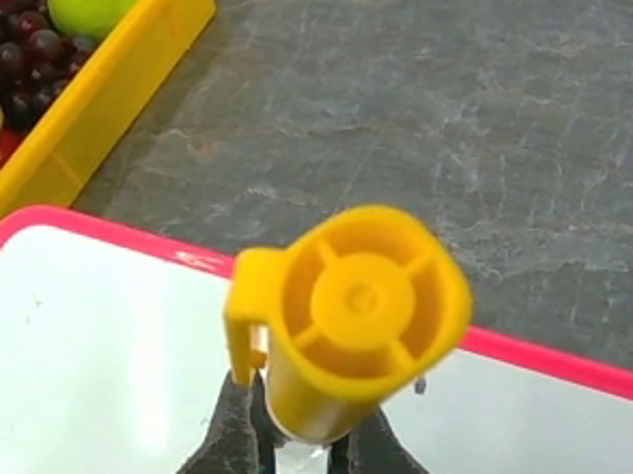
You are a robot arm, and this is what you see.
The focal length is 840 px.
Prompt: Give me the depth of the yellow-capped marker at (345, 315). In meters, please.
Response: The camera sees the yellow-capped marker at (345, 315) at a depth of 0.059 m.

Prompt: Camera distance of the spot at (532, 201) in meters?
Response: From the lens, the spot at (532, 201) is about 0.442 m away.

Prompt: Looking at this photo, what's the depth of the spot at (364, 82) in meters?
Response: The depth of the spot at (364, 82) is 0.524 m.

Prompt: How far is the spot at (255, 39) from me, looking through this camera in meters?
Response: Measured from the camera, the spot at (255, 39) is 0.577 m away.

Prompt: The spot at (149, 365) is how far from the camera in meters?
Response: The spot at (149, 365) has a depth from the camera of 0.229 m.

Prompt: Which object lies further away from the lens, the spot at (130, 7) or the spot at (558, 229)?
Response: Looking at the spot at (130, 7) and the spot at (558, 229), the one further back is the spot at (130, 7).

